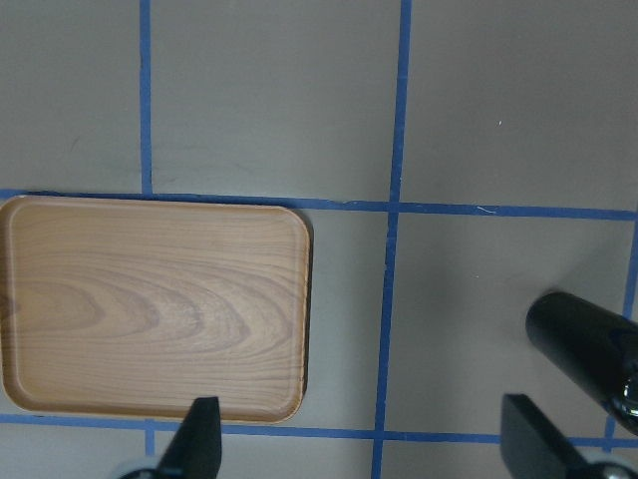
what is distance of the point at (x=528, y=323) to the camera 18.3 inches.
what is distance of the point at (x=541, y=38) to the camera 17.0 inches.
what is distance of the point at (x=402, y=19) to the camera 17.0 inches.
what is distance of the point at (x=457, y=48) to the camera 17.1 inches.
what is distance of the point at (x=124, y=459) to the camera 19.5 inches.
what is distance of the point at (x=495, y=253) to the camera 18.2 inches.
